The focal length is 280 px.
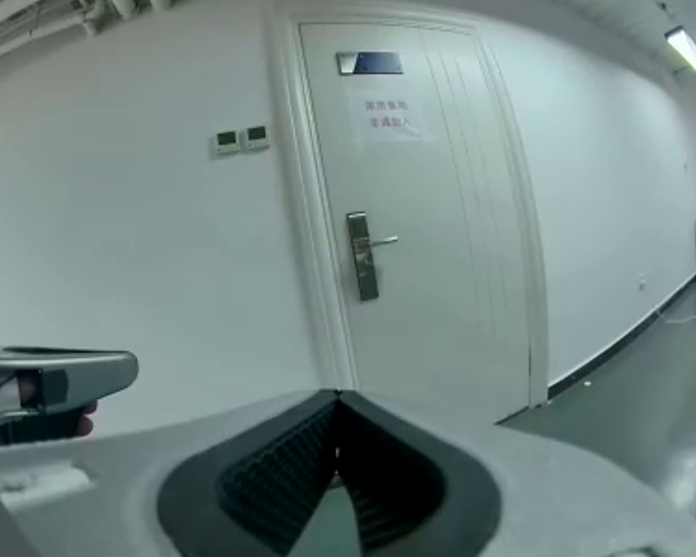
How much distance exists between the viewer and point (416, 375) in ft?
3.681

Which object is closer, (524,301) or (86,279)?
(86,279)

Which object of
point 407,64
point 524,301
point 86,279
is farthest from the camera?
point 524,301

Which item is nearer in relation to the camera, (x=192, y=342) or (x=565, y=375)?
(x=192, y=342)

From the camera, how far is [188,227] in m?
0.880

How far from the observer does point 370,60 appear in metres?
0.959

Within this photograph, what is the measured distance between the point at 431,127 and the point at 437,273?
610 millimetres

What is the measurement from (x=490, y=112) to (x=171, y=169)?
137.7 cm

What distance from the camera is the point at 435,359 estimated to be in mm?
1134

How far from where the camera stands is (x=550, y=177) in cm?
119.3

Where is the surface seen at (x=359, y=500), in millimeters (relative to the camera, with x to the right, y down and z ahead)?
(5, 85, 94)

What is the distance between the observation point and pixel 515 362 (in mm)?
1236

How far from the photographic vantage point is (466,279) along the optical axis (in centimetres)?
113.2

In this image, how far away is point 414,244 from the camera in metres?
1.068

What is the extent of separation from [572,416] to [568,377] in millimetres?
281

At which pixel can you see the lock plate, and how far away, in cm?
(359, 259), 102.2 cm

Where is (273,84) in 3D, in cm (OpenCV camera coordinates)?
(-27.9, -72.4, 88.7)

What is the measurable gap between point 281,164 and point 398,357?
0.857 m
